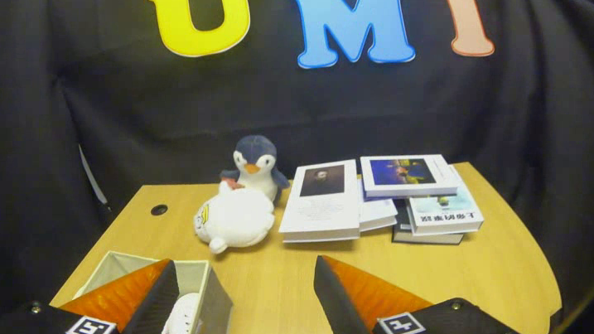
The white plush toy seen at <234, 219> has a depth from the camera of 557 mm.
The range from the camera to pixel <374, 283> is 120 mm.
Looking at the plush penguin seen at <255, 167> and pixel <420, 236>, what sits nearer the lens is pixel <420, 236>.
